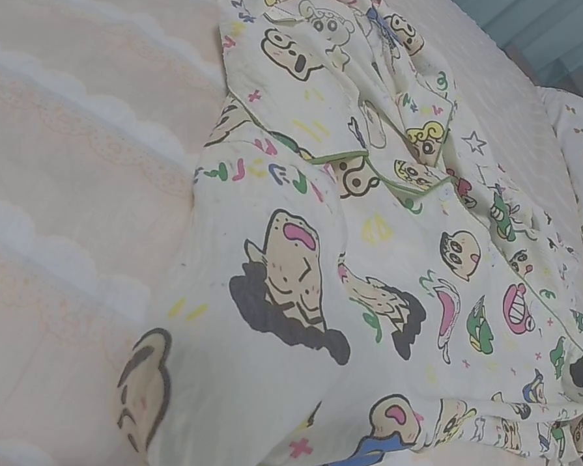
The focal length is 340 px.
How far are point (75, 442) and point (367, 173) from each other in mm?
206

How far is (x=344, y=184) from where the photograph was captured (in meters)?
0.204

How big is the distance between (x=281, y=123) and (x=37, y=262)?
0.136m

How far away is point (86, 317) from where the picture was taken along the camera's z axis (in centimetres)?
10.7

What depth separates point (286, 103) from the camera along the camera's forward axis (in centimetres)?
19.1

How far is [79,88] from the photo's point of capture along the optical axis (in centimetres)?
14.6

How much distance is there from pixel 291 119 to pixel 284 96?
0.016m

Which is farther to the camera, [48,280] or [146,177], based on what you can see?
[146,177]

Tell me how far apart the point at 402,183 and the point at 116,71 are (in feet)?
0.631

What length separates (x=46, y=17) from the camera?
15.6cm

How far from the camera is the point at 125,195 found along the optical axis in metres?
0.136

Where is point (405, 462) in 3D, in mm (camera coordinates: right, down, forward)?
(74, 124, 169)

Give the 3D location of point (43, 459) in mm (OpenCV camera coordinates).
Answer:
(-87, 82, 81)

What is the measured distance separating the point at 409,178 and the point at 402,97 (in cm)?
8.1

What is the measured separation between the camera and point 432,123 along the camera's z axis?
0.287 m

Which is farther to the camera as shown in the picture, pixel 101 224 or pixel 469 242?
pixel 469 242

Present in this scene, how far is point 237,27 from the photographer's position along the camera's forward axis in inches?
8.24

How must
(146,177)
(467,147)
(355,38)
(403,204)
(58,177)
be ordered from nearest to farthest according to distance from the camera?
(58,177)
(146,177)
(403,204)
(355,38)
(467,147)

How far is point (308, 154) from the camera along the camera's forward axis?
0.594 ft

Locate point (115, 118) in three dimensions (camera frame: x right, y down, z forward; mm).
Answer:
(-81, -60, 150)

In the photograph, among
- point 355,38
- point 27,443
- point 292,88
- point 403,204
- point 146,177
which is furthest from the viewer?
point 355,38

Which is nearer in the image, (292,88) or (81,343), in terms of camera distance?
(81,343)

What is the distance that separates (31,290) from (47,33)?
0.154 metres
